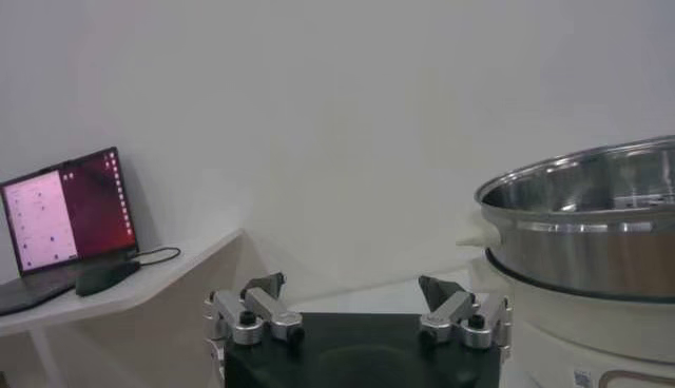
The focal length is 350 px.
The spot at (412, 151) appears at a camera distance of 71.4 cm.
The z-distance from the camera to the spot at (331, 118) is 73.1 cm.
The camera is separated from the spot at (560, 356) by 34.1 cm.
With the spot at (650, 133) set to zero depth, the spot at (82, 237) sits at 21.9 cm.
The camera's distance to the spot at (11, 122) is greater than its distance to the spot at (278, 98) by 11.7 cm.
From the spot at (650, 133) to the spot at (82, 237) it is 123.4 cm.
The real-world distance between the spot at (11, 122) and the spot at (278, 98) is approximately 70.2 cm.
